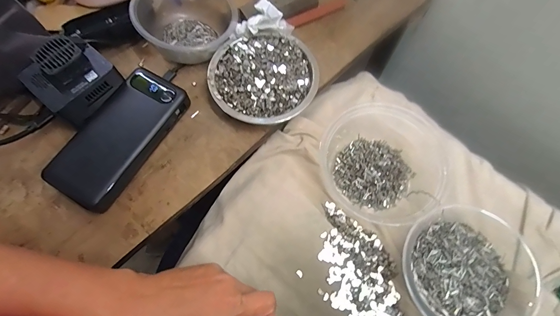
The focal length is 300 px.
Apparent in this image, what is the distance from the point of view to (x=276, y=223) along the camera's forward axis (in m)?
0.33

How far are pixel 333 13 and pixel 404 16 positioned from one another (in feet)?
0.32

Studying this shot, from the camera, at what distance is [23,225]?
30.9 centimetres

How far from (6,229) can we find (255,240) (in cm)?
25.5

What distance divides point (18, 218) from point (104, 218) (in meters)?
0.09

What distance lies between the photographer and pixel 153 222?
1.013ft

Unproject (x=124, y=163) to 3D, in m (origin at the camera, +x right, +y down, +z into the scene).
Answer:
(-0.160, 0.006, 0.309)

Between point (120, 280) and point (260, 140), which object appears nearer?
point (120, 280)

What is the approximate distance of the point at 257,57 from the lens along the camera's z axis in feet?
1.16

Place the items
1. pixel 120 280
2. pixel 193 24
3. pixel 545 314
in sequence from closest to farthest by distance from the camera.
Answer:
pixel 120 280
pixel 545 314
pixel 193 24

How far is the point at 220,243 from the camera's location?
0.33 meters

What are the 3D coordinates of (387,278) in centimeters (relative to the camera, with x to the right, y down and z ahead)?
(11.1, 12.5, 31.2)

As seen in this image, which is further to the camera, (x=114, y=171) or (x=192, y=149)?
(x=192, y=149)

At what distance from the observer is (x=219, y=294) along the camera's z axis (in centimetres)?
24.1

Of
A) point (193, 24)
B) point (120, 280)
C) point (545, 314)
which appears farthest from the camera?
point (193, 24)

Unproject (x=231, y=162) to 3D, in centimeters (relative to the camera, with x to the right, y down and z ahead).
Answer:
(-5.4, 0.5, 33.3)

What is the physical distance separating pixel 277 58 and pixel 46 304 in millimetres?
307

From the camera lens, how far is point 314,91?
33.4 cm

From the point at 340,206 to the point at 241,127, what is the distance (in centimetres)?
14.7

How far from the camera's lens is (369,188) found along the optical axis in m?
0.35

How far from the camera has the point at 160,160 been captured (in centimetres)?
33.3

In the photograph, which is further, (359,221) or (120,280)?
(359,221)

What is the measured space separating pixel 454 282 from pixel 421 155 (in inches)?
5.78
